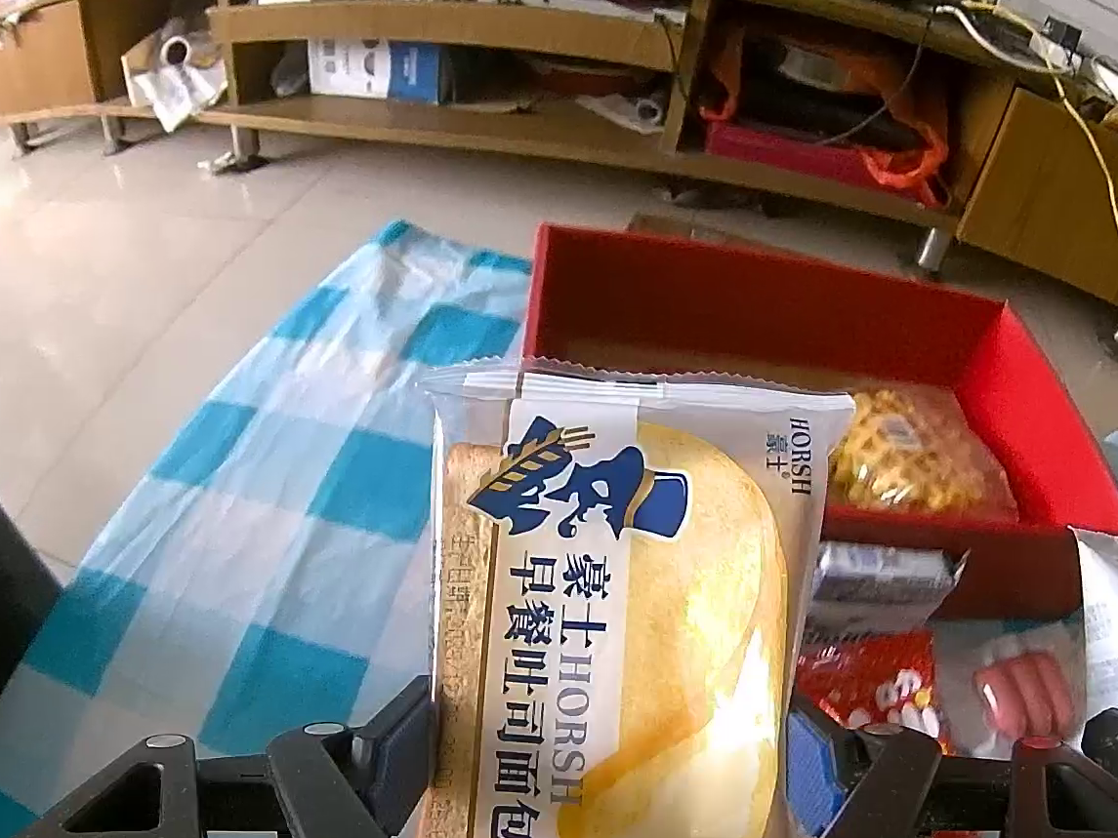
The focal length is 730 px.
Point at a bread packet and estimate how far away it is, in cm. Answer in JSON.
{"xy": [629, 530], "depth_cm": 14.2}
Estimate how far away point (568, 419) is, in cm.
14.8
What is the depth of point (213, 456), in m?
0.314
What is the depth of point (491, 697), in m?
0.135
